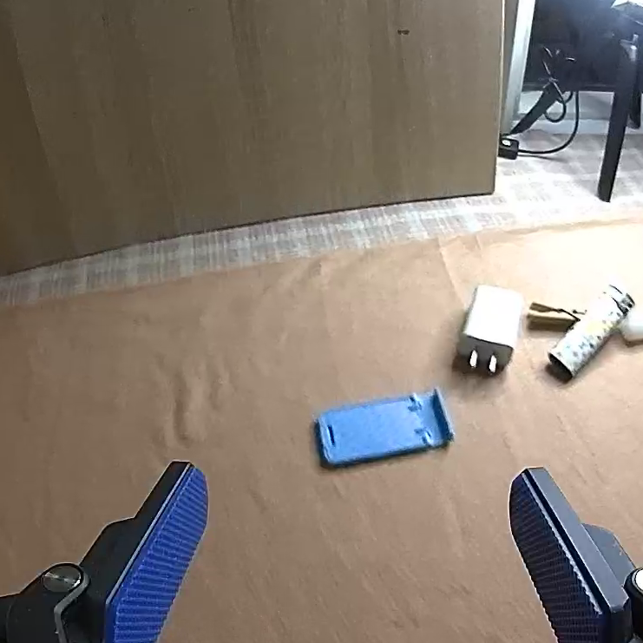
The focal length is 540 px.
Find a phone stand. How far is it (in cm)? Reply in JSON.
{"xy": [384, 429], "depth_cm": 32.0}
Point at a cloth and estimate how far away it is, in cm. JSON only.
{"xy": [357, 605], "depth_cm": 25.6}
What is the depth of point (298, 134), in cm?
42.6
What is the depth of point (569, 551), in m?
0.081
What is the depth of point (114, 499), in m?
0.296
